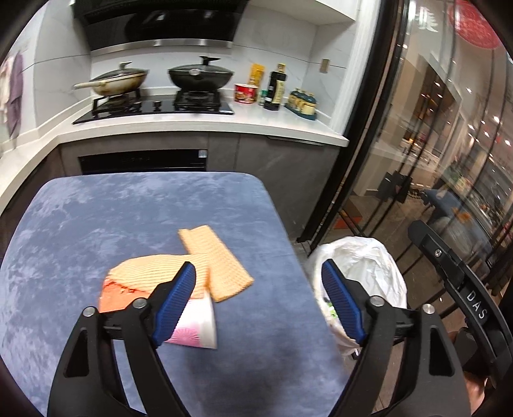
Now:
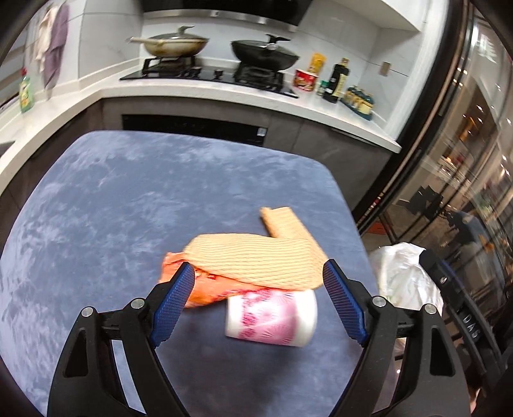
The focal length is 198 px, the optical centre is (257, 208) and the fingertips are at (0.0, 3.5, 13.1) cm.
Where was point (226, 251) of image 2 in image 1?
[139, 270]
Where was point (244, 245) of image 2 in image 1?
[152, 264]
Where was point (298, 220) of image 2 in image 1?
[215, 236]
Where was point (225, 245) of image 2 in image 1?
[139, 266]
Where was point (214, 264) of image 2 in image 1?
[130, 281]
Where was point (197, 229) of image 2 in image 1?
[131, 255]
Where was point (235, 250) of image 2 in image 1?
[144, 269]
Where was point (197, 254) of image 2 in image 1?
[119, 274]
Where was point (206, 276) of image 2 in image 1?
[127, 291]
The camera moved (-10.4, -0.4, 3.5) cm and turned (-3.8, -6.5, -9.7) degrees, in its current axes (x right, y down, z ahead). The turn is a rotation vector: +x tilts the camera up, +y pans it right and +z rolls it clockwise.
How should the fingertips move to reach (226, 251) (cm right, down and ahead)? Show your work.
In image 1: (139, 270)
Lens distortion: too large to triangulate
Estimated depth ≈ 19.9 cm
Right of the camera = (x - centre x) * depth / focal length = (226 - 257) * 19.9 / 198 = -3.1 cm
Down from the camera = (y - centre y) * depth / focal length = (251 - 208) * 19.9 / 198 = 4.3 cm
From the fingertips = (right, down, depth) - fingertips = (-3.1, 4.3, 19.9) - (0.0, 3.5, 13.1) = (-3.1, 0.8, 6.8) cm
Between the fingers? no
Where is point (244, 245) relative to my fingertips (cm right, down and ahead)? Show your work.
In image 1: (152, 264)
Lens distortion: too large to triangulate
Estimated depth ≈ 20.8 cm
Right of the camera = (x - centre x) * depth / focal length = (244 - 257) * 20.8 / 198 = -1.4 cm
Down from the camera = (y - centre y) * depth / focal length = (245 - 208) * 20.8 / 198 = 3.9 cm
From the fingertips = (right, down, depth) - fingertips = (-1.4, 3.9, 20.8) - (0.0, 3.5, 13.1) = (-1.4, 0.4, 7.7) cm
Between the fingers? no
